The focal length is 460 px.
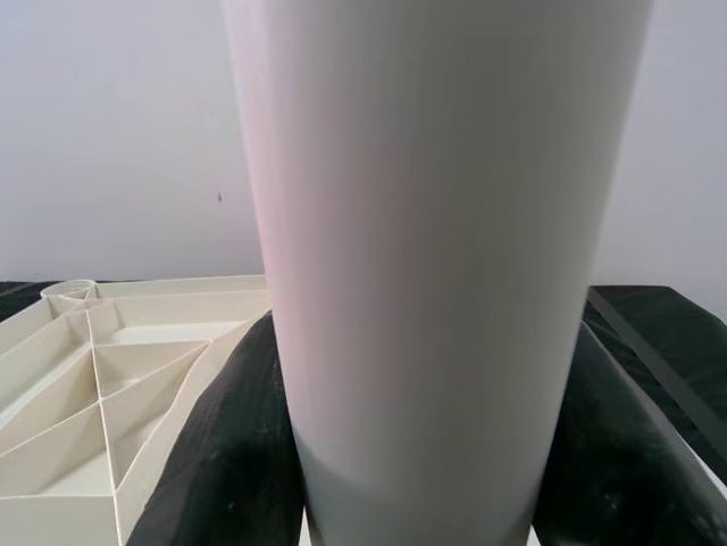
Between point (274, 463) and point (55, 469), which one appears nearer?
point (274, 463)

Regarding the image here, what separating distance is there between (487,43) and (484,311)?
0.096 feet

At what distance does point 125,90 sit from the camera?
544 mm

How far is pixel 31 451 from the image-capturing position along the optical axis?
0.273 m

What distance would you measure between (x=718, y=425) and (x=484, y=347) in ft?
1.293

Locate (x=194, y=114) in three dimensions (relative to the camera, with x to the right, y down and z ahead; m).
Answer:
(-0.202, -0.182, 0.550)

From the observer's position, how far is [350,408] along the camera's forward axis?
5.5 centimetres

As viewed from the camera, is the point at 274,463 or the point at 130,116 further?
the point at 130,116

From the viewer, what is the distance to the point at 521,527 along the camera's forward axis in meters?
0.064

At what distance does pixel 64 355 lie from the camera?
430mm

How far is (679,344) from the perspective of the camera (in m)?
0.476

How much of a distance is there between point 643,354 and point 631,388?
469 mm

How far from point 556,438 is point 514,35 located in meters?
0.049

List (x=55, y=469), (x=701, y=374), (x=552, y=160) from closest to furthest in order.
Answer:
1. (x=552, y=160)
2. (x=55, y=469)
3. (x=701, y=374)

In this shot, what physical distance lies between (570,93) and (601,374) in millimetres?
38

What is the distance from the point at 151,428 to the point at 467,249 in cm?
33.3

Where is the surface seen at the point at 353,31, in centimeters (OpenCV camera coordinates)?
(-0.1, -2.3, 4.4)

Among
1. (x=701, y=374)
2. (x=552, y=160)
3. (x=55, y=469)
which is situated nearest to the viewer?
(x=552, y=160)

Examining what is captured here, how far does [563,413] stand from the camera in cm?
6.0

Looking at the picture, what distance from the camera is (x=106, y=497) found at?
0.237 meters

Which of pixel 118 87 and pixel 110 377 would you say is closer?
pixel 110 377

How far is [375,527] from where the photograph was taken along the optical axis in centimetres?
6.0

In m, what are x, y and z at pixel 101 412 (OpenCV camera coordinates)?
(-0.173, 0.097, 0.303)
